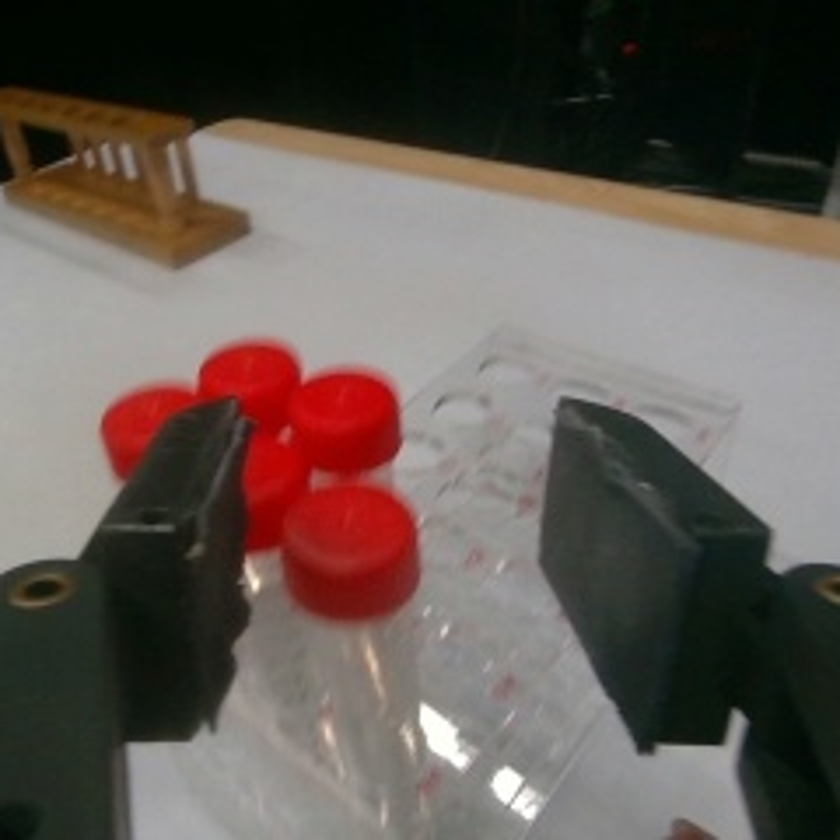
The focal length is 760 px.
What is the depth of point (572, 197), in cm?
55.3
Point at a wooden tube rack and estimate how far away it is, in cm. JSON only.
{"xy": [117, 190], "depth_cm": 57.8}
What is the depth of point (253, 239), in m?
0.514
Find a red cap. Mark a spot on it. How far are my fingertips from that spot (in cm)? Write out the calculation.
Where the fingertips would meet: pixel (381, 463), depth ≈ 11.2 cm
Red cap: pixel (351, 547), depth ≈ 12.3 cm
Ahead = object depth − fingertip depth = 12.3 − 11.2 = 1.1 cm
Right of the fingertips ≈ -0.4 cm
Down from the fingertips ≈ 1.4 cm
Distance = √(ahead² + right² + down²) = √(1.1² + (-0.4)² + 1.4²) = 1.8 cm
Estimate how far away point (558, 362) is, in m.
0.235
